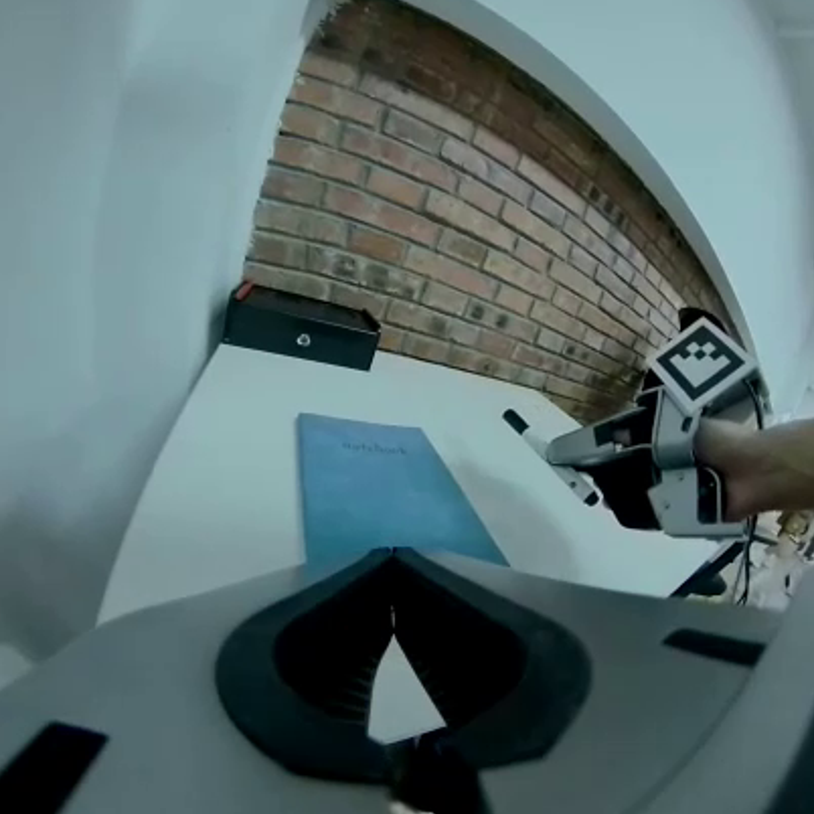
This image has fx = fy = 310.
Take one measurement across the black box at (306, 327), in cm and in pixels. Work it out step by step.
True size ≈ 23.8 cm
Edge pixels: (228, 310), (377, 343)
Size in the image = √((377 - 228)² + (343 - 310)²) = 153 px
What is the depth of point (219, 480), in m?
0.22
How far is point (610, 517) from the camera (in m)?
0.35
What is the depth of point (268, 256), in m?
0.52
